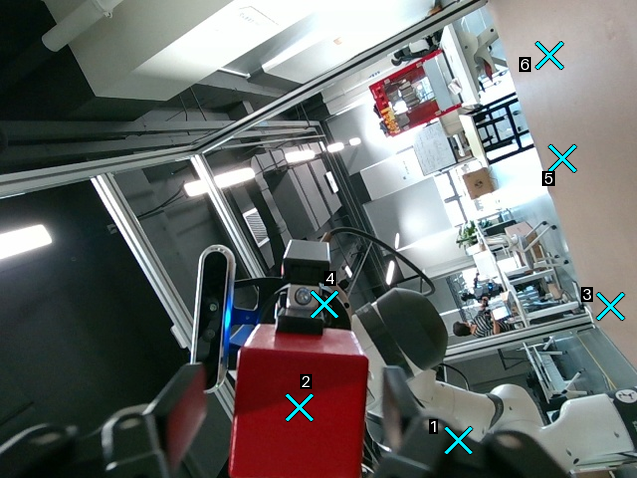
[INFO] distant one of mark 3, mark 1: mark 3
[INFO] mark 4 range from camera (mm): 169
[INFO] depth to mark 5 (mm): 1041
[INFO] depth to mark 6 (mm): 869
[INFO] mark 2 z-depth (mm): 134
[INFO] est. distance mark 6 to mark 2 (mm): 1025
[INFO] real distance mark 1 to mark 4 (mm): 77
